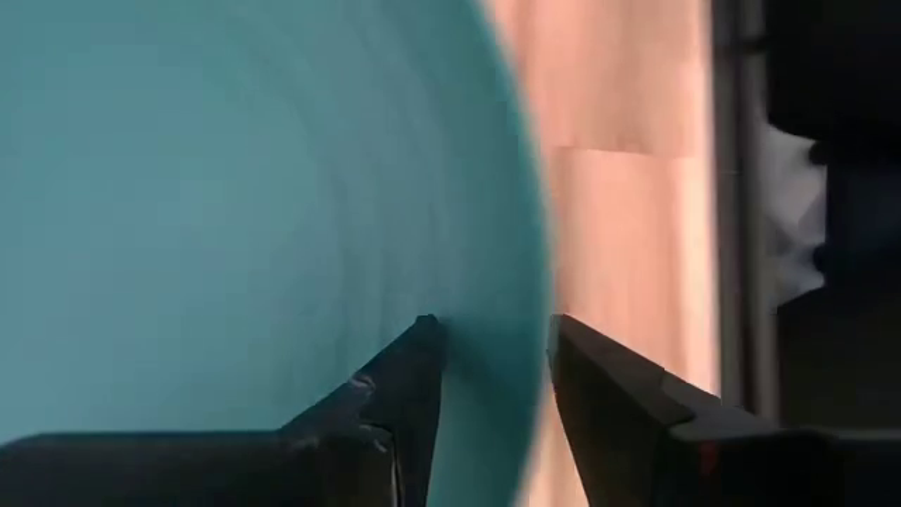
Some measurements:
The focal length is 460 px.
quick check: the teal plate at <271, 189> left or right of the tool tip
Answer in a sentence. The side of the gripper that the teal plate at <271, 189> is on is the left.
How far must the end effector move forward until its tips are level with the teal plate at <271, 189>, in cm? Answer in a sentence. The axial distance from the jaws to the teal plate at <271, 189> is 2.7cm.
